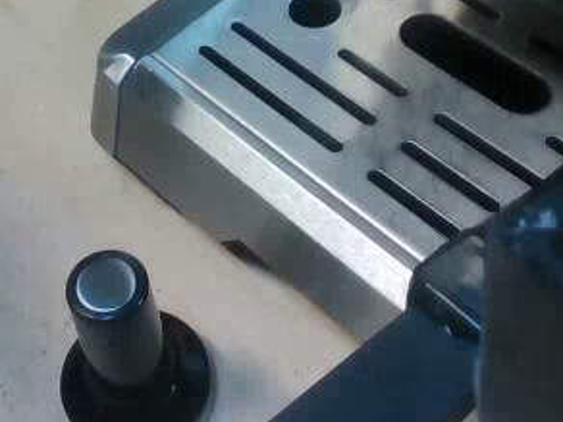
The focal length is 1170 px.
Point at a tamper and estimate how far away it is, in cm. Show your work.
Position in the image: (130, 349)
Opposite edges: (68, 355), (207, 355)
Size in pixels = 207 - 68 = 139 px
Real size ~ 4.6 cm
Depth = focal length * real size / size in pixels = 1170 * 4.6 / 139 = 38.7 cm
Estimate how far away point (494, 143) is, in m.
0.376
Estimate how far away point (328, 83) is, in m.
0.401
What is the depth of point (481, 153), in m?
0.375
